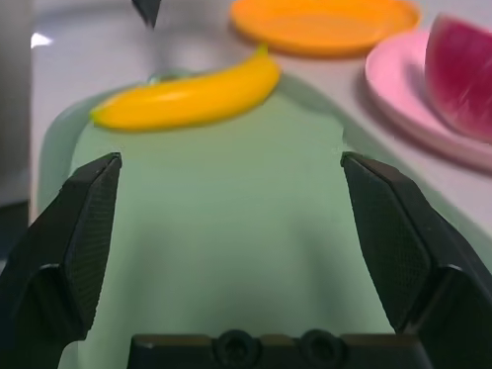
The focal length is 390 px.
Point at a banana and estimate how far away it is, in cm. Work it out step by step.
Location: (216, 96)
Endpoints: (106, 127), (278, 71)
Span in the image = sqrt((278 - 106)**2 + (127 - 71)**2) = 181 px
Real span ~ 13.3 cm
Distance = focal length * real span / span in the image = 390 * 13.3 / 181 = 28.7 cm
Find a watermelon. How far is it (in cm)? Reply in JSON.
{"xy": [473, 63], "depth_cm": 22.7}
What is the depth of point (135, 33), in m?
0.42
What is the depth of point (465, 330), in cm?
7.6
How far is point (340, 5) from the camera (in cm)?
43.7
